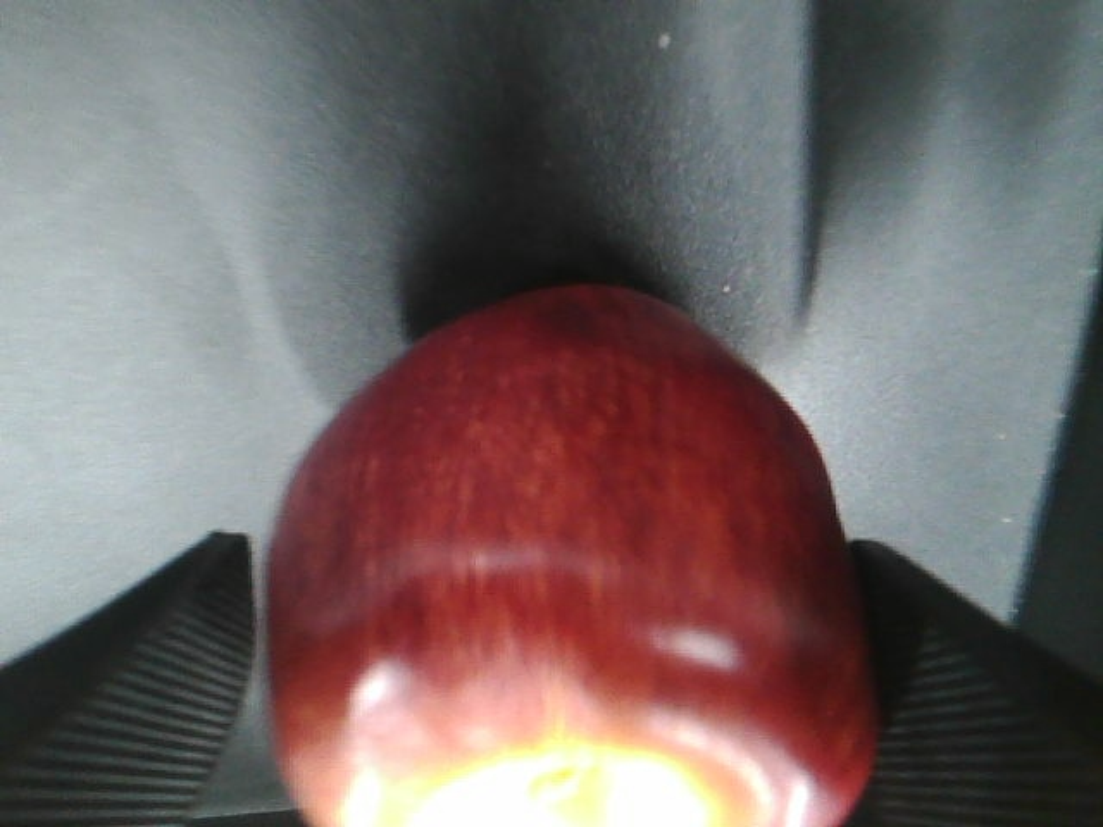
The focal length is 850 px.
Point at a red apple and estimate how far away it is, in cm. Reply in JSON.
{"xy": [564, 593], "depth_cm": 8.2}
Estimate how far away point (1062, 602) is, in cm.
17.2
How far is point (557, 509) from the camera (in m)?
0.087
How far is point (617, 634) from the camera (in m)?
0.081
